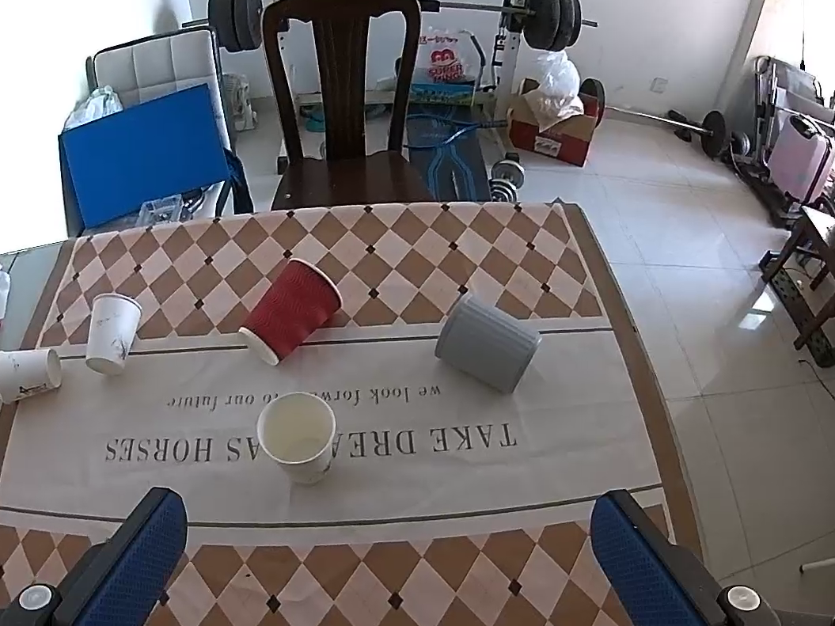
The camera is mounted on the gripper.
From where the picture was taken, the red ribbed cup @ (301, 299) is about 56 cm away.
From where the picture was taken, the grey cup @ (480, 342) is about 53 cm away.
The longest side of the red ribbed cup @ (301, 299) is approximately 12 cm.
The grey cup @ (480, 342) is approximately 10 cm in width.
